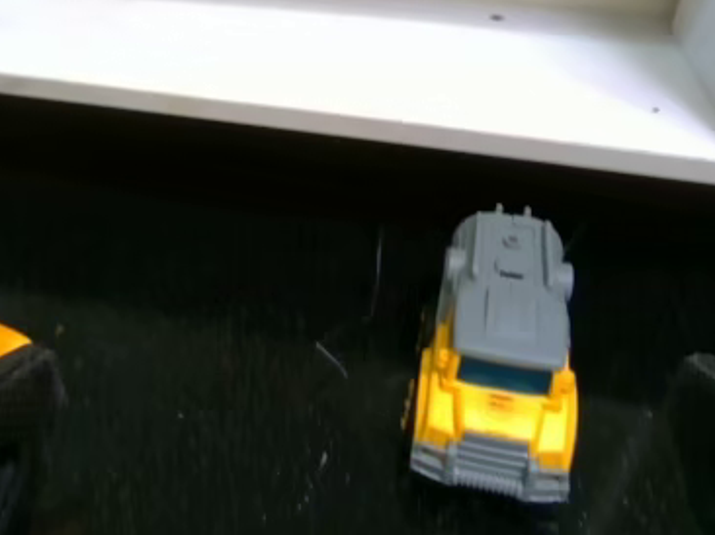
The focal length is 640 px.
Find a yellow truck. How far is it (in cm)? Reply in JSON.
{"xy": [493, 395], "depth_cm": 22.0}
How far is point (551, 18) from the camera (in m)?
0.41
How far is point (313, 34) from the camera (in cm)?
38.3
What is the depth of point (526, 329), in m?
0.22
